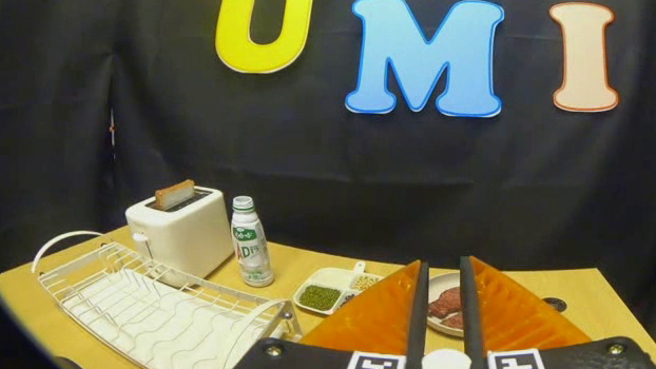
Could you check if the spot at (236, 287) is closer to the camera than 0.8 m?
yes
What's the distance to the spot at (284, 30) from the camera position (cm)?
approximately 76.1 cm
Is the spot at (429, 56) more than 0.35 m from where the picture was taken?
yes
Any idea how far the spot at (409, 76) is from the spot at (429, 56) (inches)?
approximately 2.7 in
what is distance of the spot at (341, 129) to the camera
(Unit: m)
approximately 0.788 m
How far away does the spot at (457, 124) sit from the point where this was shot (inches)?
approximately 28.0 in
